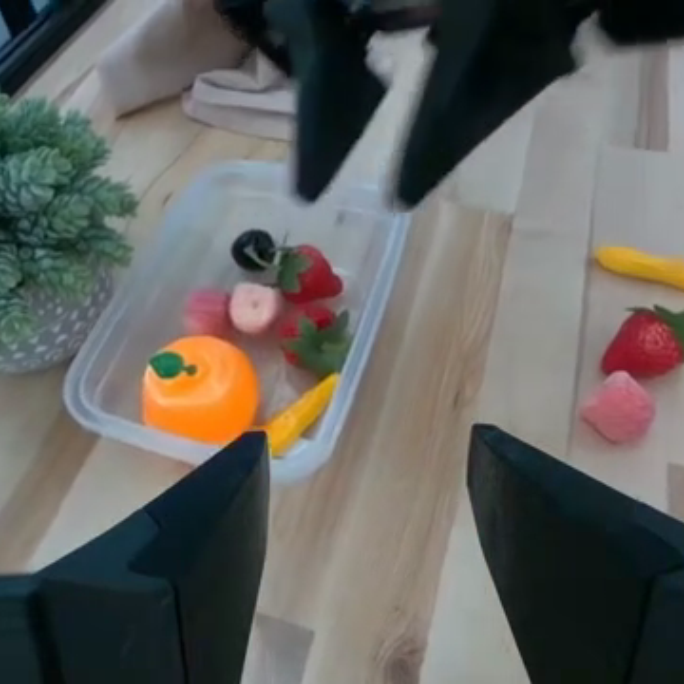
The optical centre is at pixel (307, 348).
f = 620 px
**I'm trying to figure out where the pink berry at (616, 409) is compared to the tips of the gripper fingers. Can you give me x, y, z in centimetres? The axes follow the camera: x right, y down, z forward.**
(12.6, 0.8, 16.2)

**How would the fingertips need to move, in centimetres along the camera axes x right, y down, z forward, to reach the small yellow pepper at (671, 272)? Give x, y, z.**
(18.6, -6.0, 21.9)

